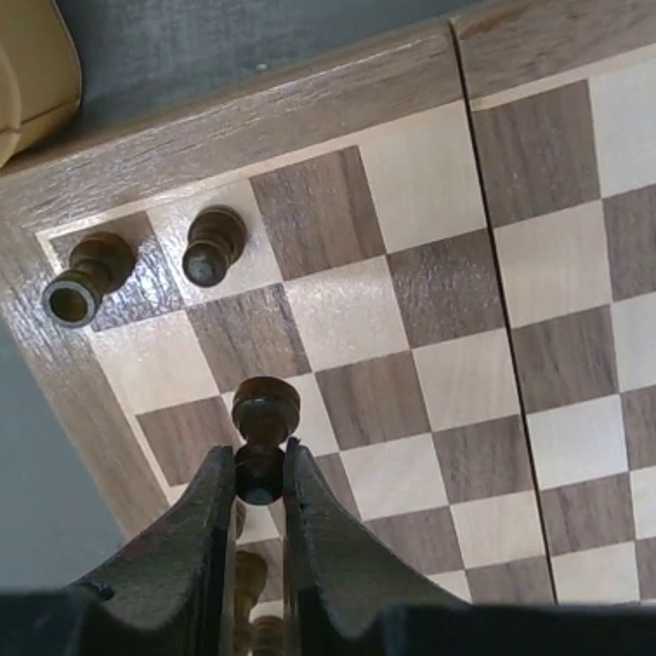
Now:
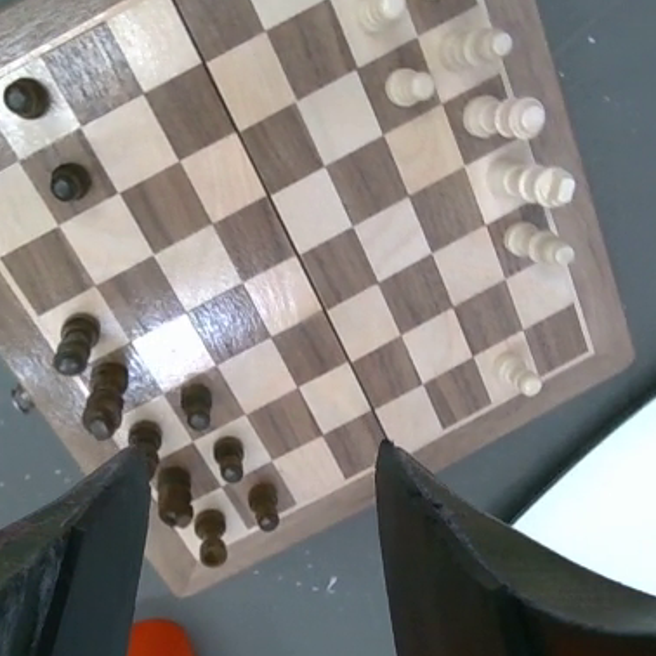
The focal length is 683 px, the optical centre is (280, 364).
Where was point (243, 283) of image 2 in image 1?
[450, 506]
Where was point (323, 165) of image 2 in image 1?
[618, 391]
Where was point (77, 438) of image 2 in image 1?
hidden
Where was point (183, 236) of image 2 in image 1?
[386, 438]
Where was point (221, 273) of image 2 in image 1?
[424, 489]
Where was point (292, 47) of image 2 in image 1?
[635, 228]
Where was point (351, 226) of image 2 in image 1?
[626, 470]
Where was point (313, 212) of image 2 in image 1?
[579, 445]
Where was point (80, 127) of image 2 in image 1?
[282, 282]
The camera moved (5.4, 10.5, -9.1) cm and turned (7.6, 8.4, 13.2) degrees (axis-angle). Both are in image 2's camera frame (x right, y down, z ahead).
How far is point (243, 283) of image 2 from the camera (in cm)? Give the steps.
In image 1: (450, 506)
Lens distortion: small
With the camera's turn undone = (450, 506) rotated by (-7.6, -8.4, -13.2) degrees = (389, 565)
Shift in y = 565 - 283 = 282 px
Pixels from centre = 565 - 364 = 201 px
Depth = (focal length · move down - pixels from centre · move ahead) / shift = (683 · 10.5 - 201 · (-9.1)) / 282 = (7171.5 - (-1829.1)) / 282 = 9000.6 / 282 = 31.9 cm
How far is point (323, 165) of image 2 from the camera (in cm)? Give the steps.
In image 1: (618, 391)
Lens distortion: small
With the camera's turn undone = (618, 391) rotated by (-7.6, -8.4, -13.2) degrees = (511, 415)
Shift in y = 415 - 165 = 250 px
Pixels from centre = 415 - 364 = 51 px
Depth = (focal length · move down - pixels from centre · move ahead) / shift = (683 · 10.5 - 51 · (-9.1)) / 250 = (7171.5 - (-464.1)) / 250 = 7635.6 / 250 = 30.5 cm
